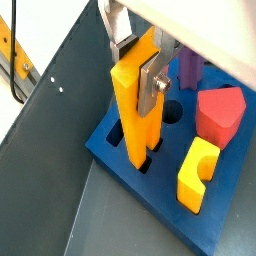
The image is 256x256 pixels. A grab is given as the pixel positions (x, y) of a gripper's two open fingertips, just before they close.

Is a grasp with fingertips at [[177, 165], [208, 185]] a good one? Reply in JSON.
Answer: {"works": true}

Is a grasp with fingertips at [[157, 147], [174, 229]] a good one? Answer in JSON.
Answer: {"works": false, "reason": "slips"}

